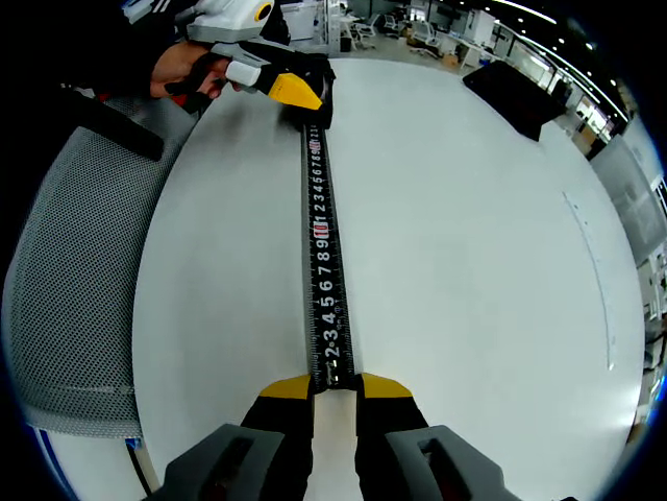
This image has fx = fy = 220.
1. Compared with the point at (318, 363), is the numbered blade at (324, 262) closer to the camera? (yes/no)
No.
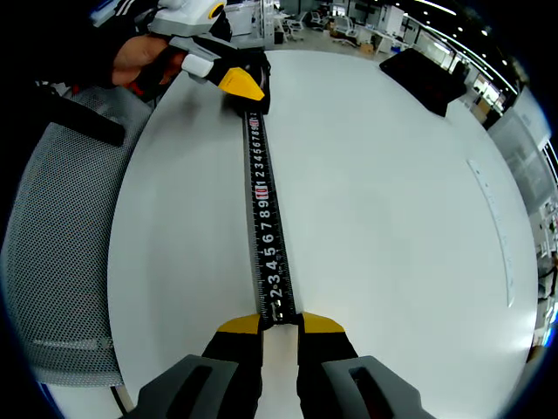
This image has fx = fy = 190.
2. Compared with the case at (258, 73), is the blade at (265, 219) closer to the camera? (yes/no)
Yes.
